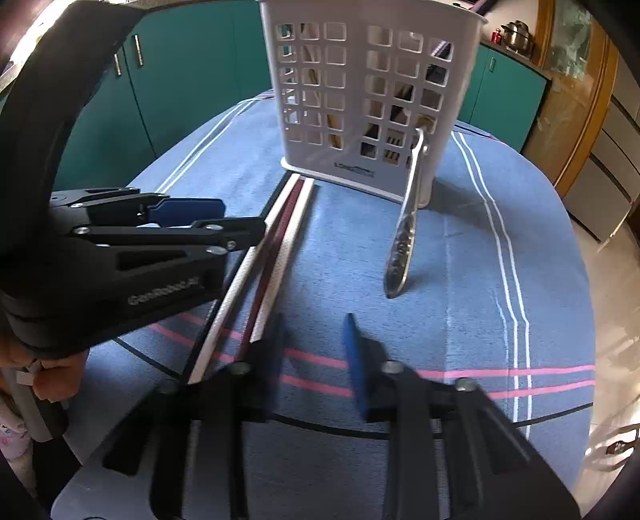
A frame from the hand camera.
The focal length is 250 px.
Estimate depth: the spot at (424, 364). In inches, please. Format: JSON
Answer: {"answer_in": 4.5}
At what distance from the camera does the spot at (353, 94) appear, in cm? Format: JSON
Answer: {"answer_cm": 13.1}
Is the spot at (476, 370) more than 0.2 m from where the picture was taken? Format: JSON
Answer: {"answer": false}
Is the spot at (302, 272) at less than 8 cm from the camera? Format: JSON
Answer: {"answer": false}
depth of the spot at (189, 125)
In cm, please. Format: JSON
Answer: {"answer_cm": 57.2}
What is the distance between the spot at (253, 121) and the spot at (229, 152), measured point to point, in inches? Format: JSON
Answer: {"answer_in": 2.9}
